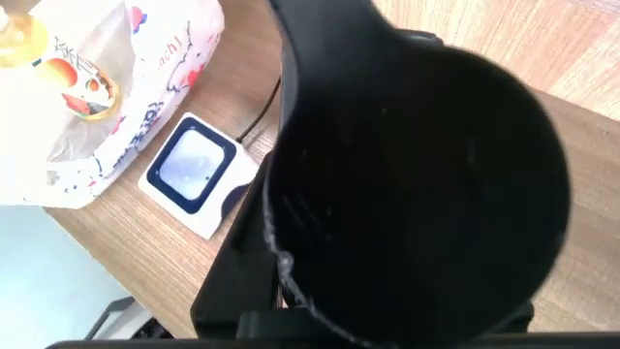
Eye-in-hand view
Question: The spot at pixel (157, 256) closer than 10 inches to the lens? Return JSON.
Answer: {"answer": false}

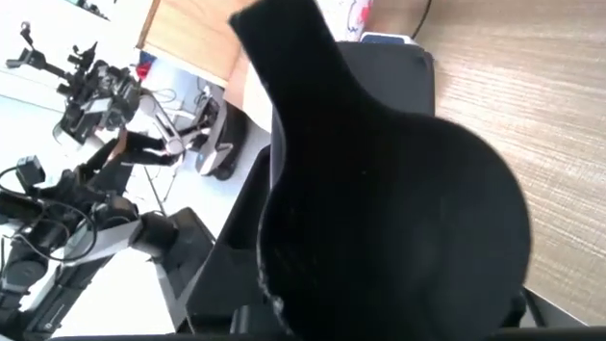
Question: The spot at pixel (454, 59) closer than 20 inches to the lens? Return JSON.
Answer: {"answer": true}

